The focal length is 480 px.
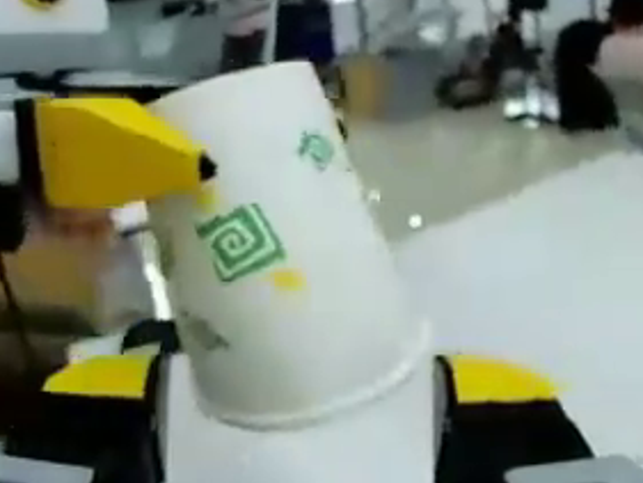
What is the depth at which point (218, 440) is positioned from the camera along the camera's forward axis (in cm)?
42.8

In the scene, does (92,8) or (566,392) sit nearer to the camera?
(92,8)

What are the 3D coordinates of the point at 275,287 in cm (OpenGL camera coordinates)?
(-1.0, -1.0, -10.5)

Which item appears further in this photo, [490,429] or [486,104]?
[486,104]

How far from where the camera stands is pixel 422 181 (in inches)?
149.01

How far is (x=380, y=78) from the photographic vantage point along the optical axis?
5389 mm

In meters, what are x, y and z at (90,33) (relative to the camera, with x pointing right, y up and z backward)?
(-0.101, 0.087, -0.180)

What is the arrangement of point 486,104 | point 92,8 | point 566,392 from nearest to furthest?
point 92,8 → point 566,392 → point 486,104

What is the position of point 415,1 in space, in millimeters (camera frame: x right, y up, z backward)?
(1131, 2736, -5058)

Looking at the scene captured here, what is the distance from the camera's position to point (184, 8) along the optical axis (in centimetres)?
565.3

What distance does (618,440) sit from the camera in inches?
13.43

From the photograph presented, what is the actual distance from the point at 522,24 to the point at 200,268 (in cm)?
556.1

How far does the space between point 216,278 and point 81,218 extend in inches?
4.94

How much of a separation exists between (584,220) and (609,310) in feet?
0.90

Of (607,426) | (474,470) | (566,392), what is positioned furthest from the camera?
(566,392)

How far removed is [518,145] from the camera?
4.36 meters

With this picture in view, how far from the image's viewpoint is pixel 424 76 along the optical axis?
17.331ft

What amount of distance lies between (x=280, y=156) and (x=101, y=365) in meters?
0.06

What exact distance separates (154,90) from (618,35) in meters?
2.25

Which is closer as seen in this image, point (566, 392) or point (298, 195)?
point (298, 195)

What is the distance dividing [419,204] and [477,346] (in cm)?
295.8

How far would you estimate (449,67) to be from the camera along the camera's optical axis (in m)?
5.29

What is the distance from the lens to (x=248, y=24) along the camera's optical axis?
64.8 cm
